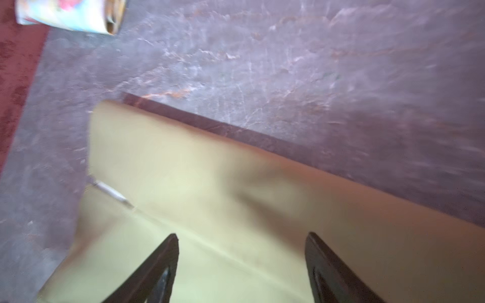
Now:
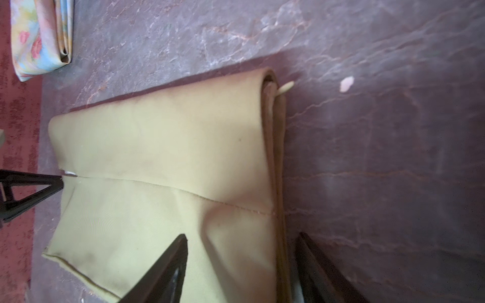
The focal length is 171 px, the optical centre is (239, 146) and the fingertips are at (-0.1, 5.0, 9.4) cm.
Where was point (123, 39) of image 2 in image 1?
[237, 52]
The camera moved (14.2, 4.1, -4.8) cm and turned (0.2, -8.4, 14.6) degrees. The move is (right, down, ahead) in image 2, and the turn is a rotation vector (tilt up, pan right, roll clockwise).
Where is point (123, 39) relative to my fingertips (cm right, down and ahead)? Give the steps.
In image 1: (237, 52)
Lens distortion: small
With the camera's turn undone = (237, 52) rotated by (-0.2, 8.4, -14.6) degrees = (238, 53)
Shift in x = 238 - 123 = 115 px
Pixels from centre = 238 - 239 = -1 px
Depth = (focal length · move right - pixels from centre · move ahead) / shift = (171 · 14.2 - (-1) · (-4.8)) / 115 = (2428.2 - 4.8) / 115 = 2423.4 / 115 = 21.1 cm
Right of the camera ≈ -14.3 cm
Down from the camera ≈ -12.4 cm
Offset = (right, down, depth) - fingertips = (-14.3, -12.4, 21.1) - (-0.1, 5.0, 9.4) = (-14.2, -17.4, 11.7) cm
Is that point where the fingertips would close? no
